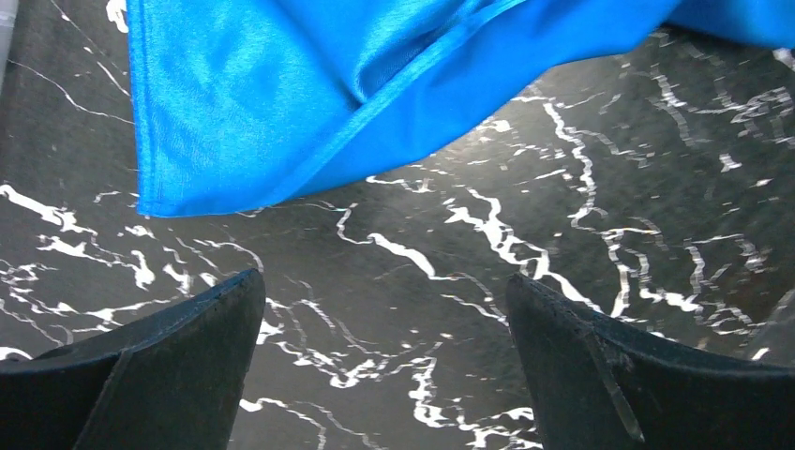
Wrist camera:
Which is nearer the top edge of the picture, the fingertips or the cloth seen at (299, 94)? The cloth seen at (299, 94)
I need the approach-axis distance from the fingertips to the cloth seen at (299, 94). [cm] 10.2cm
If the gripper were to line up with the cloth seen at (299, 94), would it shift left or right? Left
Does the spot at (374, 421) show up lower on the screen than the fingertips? Yes
